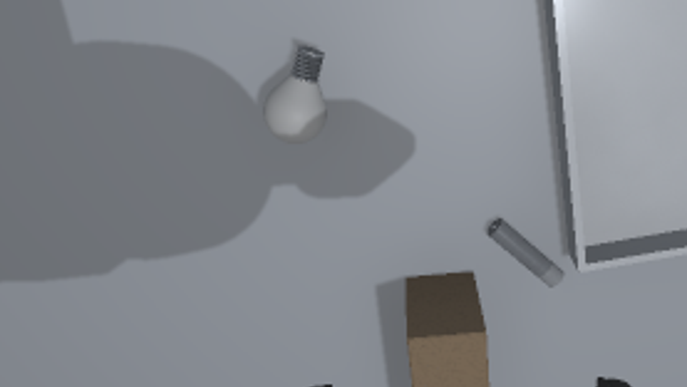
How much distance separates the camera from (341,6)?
307 millimetres

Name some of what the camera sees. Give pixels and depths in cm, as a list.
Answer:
- box (450, 373): 30.4 cm
- bulb (298, 100): 29.9 cm
- battery (524, 251): 33.1 cm

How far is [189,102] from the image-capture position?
328mm

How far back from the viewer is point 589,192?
0.33 meters

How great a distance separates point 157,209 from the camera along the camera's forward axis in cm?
34.8

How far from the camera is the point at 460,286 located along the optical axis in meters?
0.34

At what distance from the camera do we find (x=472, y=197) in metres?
0.33

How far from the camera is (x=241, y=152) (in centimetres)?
33.5
